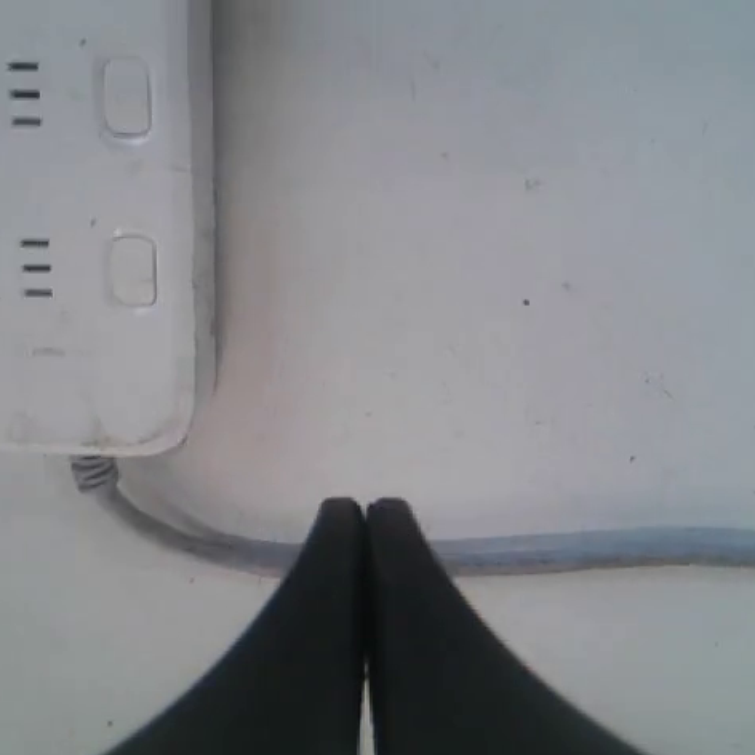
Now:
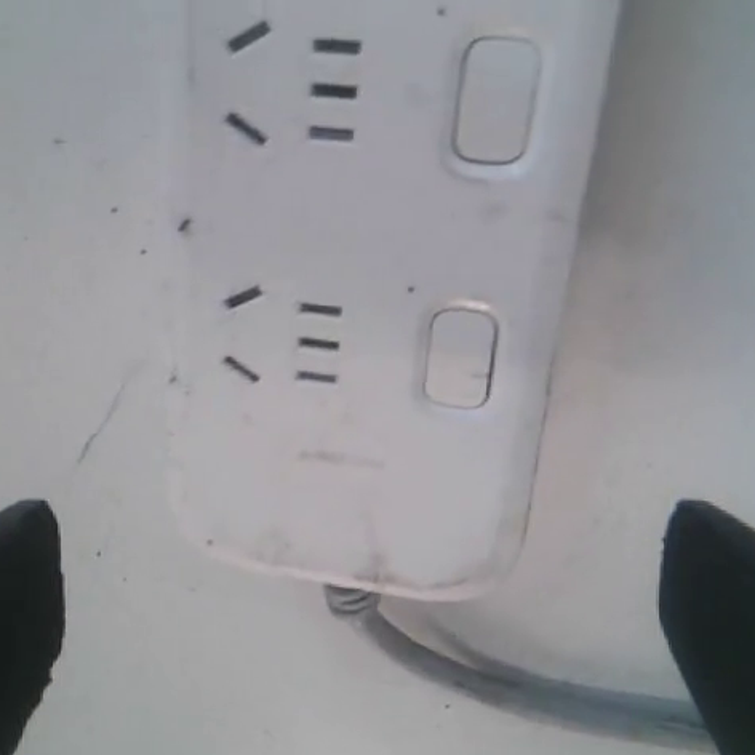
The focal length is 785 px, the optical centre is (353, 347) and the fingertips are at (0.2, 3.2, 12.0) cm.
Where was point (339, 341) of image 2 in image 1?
[50, 264]
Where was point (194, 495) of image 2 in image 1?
out of view
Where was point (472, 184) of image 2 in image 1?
[120, 150]
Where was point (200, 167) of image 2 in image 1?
out of view
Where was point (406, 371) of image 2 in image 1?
[99, 282]
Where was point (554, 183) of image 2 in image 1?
[170, 146]
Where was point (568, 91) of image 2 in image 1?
[168, 89]
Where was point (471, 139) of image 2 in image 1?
[115, 121]
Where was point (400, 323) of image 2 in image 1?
[90, 248]
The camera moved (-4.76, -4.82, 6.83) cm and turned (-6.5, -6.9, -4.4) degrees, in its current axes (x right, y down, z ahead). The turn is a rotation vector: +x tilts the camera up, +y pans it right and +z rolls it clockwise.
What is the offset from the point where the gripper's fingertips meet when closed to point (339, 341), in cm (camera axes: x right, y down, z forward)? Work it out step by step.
In image 1: (50, 264)
Lens distortion: small
Corrected for the turn = (50, 264) rotated by (6.5, 6.9, 4.4) degrees = (160, 158)
Shift in y = 158 - 341 = -183 px
Pixels from centre = 158 - 347 = -189 px
Depth = (focal length · move down - pixels from centre · move ahead) / shift = (785 · (-4.82) - (-189) · 6.83) / (-183) = (-3783.7 - (-1290.87)) / (-183) = -2492.83 / (-183) = 13.6 cm
Right of the camera = (x - centre x) · depth / focal length = (339 - 353) · 13.6 / 785 = -0.2 cm
Down from the camera = (y - centre y) · depth / focal length = (341 - 347) · 13.6 / 785 = -0.1 cm
Offset = (right, down, depth) - fingertips = (-0.2, -0.1, 13.6) - (0.2, 3.2, 12.0) = (-0.4, -3.3, 1.6) cm
Would closing now pinch that exact spot? no
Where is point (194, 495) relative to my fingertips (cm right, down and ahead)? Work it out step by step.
In image 1: out of view, so can't triangulate
Estimated depth ≈ 15.4 cm
Right of the camera = (x - centre x) · depth / focal length = (194 - 353) · 15.4 / 785 = -3.1 cm
Down from the camera = (y - centre y) · depth / focal length = (495 - 347) · 15.4 / 785 = 2.9 cm
Offset = (right, down, depth) - fingertips = (-3.1, 2.9, 15.4) - (0.2, 3.2, 12.0) = (-3.3, -0.3, 3.4) cm
Would closing now pinch that exact spot? no
